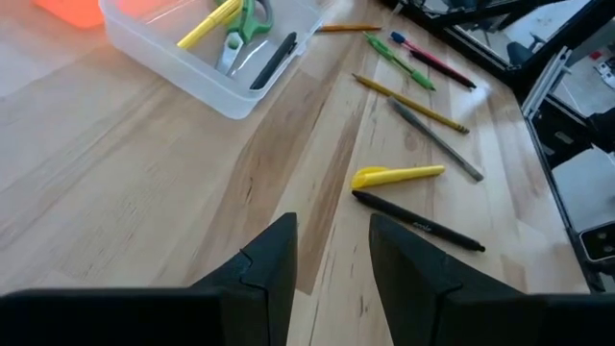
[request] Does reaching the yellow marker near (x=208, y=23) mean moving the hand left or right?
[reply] Left
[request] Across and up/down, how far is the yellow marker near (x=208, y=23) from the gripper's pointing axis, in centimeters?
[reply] Left: 10.4 cm; up: 9.0 cm
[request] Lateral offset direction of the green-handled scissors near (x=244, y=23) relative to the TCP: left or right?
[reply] Left
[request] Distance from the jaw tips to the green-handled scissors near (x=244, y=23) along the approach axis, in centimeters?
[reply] 26.1 cm
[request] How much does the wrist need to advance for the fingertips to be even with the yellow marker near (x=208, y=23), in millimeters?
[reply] 217 mm
